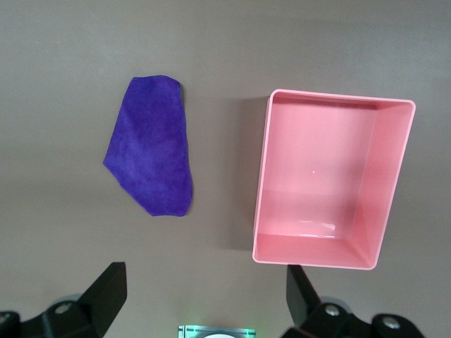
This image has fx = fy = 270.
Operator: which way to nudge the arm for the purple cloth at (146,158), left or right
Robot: Left, as far as I can tell.
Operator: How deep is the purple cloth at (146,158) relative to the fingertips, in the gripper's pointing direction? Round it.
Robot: Roughly 16 inches ahead of the tips.
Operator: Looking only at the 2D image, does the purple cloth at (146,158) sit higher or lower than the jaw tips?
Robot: The purple cloth at (146,158) is higher in the 2D image.
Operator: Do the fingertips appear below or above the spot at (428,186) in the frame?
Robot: In the frame, the fingertips are below the spot at (428,186).
